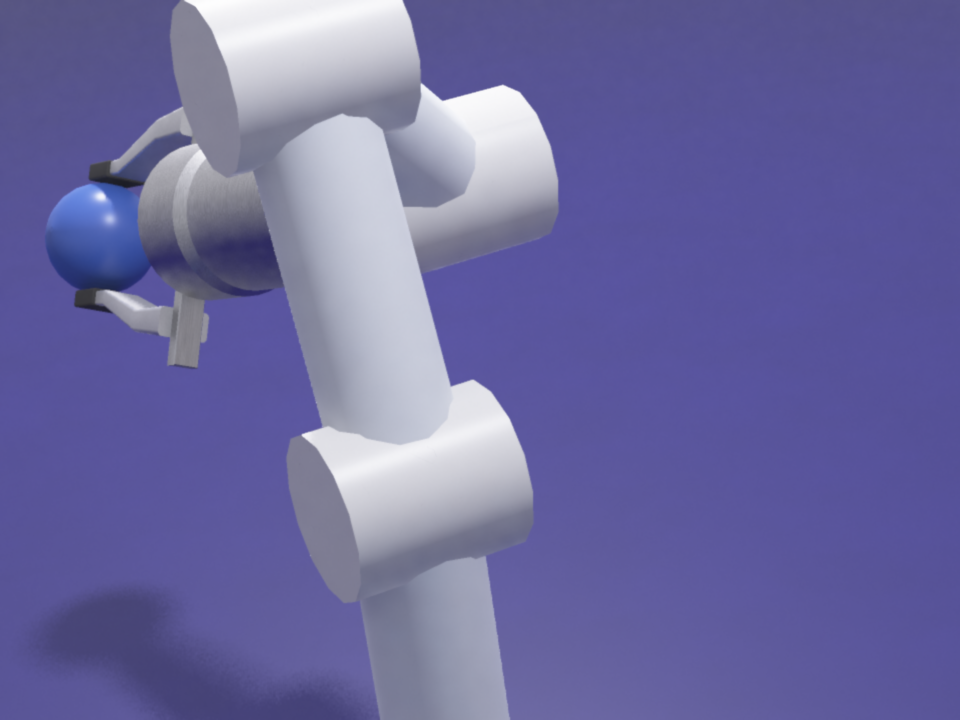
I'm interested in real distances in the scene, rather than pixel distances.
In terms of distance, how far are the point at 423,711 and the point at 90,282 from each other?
0.345 meters

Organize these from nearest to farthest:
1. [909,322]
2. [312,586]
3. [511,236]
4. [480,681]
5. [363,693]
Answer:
[480,681] < [511,236] < [363,693] < [312,586] < [909,322]

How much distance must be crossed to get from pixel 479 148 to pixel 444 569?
0.159 m

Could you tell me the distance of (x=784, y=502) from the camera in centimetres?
106.3

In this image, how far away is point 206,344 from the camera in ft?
4.433

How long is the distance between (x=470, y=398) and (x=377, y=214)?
0.071 metres

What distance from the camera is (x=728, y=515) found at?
3.471 ft

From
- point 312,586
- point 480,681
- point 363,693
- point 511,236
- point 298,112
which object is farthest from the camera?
point 312,586

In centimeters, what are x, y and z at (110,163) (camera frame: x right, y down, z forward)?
(-17.0, -9.0, 103.5)

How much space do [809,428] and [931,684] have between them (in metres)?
0.252

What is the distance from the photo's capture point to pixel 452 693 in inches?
30.33

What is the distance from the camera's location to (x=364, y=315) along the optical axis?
0.734 metres

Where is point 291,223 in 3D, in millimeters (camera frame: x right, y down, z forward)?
(-62, -45, 735)

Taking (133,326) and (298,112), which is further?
(133,326)

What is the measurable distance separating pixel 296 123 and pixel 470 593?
170 millimetres

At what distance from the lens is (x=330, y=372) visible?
0.741 metres

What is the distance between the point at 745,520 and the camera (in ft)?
3.448

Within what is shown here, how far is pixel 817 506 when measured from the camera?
1.055 m

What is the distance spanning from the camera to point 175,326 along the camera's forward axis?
0.971 m

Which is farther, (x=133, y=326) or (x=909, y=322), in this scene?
(x=909, y=322)

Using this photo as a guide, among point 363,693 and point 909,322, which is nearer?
point 363,693

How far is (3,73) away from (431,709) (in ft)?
4.563

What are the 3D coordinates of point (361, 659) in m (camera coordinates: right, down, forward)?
(-0.052, 0.130, 0.979)
